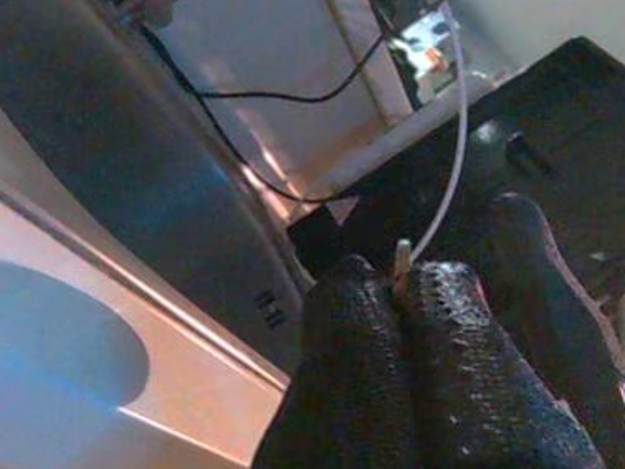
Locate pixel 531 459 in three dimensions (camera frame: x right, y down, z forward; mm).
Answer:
(20, 20, 59)

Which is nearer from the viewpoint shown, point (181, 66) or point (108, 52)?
point (108, 52)

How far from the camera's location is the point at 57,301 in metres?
0.207

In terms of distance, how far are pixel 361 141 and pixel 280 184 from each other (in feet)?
0.404

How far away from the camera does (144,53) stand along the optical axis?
0.647m

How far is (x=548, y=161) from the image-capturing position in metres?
0.703

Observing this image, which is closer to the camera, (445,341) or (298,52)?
(445,341)

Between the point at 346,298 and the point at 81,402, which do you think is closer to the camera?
the point at 346,298

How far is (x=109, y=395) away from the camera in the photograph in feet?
0.676

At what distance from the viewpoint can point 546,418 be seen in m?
0.064

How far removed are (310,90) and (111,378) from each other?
64.4 centimetres

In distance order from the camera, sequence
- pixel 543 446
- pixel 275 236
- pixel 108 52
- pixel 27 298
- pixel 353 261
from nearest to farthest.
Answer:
1. pixel 543 446
2. pixel 353 261
3. pixel 27 298
4. pixel 108 52
5. pixel 275 236

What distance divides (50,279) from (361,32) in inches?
23.85

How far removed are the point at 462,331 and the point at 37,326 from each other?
0.491ft

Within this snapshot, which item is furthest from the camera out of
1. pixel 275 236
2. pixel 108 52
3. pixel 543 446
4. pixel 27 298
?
pixel 275 236

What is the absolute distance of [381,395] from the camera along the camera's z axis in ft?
0.214

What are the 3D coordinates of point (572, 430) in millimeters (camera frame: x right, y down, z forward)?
(25, 19, 64)

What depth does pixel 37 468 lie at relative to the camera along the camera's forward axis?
216 mm

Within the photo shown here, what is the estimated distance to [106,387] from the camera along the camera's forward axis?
8.13 inches

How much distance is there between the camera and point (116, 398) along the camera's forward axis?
0.682ft

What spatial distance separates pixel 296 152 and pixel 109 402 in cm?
69.5

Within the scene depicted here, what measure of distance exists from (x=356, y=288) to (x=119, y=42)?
0.571 m

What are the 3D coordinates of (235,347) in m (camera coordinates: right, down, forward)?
(-0.039, 0.058, 0.343)
